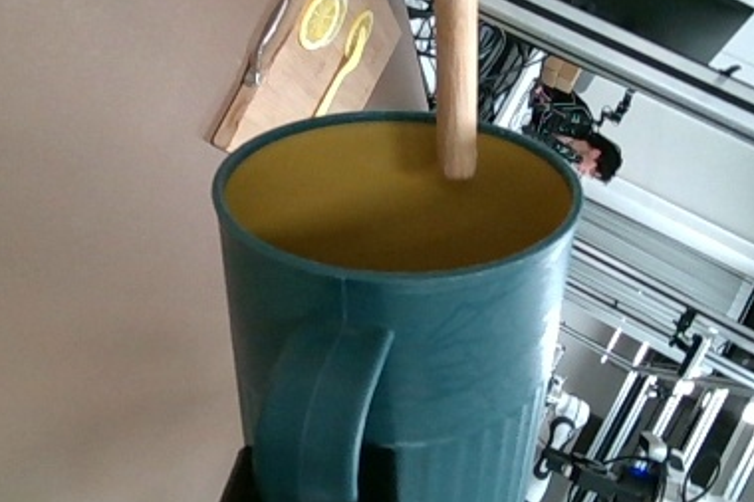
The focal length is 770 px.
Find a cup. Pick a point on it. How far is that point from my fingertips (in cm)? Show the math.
Where the fingertips would meet: pixel (315, 489), depth ≈ 16.4 cm
Cup: pixel (393, 290), depth ≈ 13.1 cm
Ahead = object depth - fingertip depth = 13.1 - 16.4 = -3.3 cm
Right of the fingertips ≈ 1.6 cm
Down from the fingertips ≈ -4.7 cm
Distance = sqrt(ahead^2 + right^2 + down^2) = sqrt((-3.3)^2 + 1.6^2 + (-4.7)^2) = 6.0 cm
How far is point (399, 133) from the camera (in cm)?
18.5
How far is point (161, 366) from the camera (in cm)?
85.1
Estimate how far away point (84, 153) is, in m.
0.525
